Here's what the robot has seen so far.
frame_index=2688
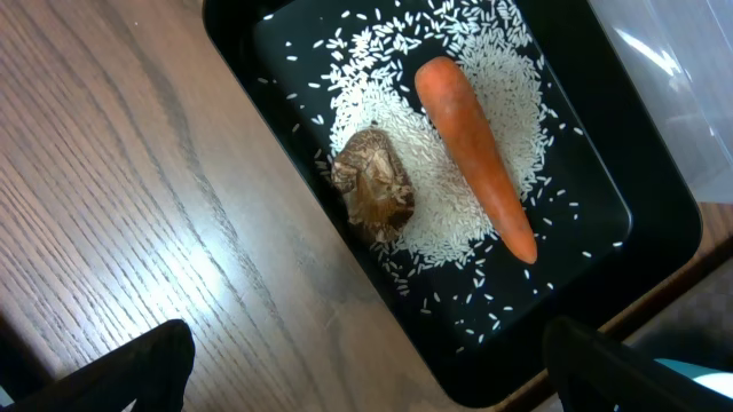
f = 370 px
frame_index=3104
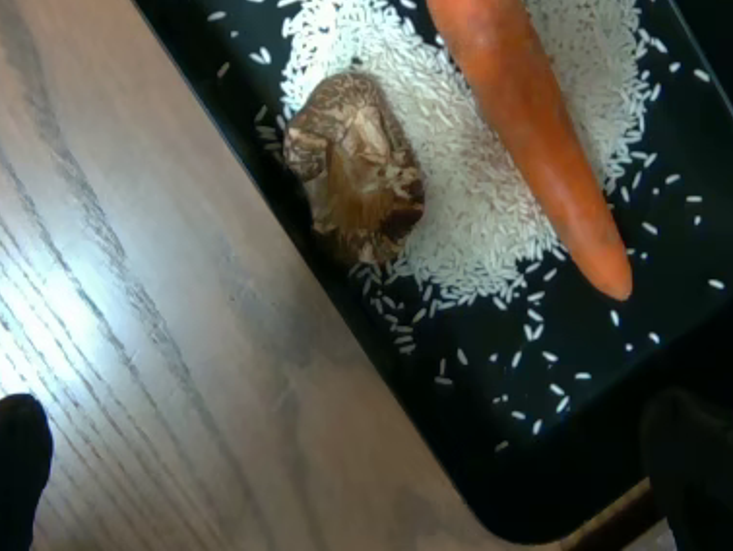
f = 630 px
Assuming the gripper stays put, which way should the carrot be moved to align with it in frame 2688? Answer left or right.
left
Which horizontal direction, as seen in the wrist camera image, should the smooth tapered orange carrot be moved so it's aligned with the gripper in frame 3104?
left
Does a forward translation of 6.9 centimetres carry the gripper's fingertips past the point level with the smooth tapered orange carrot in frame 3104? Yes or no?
No
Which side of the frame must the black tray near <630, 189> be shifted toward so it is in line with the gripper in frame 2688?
left
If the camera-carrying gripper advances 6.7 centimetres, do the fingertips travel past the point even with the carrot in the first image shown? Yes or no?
No
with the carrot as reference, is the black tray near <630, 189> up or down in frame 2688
down
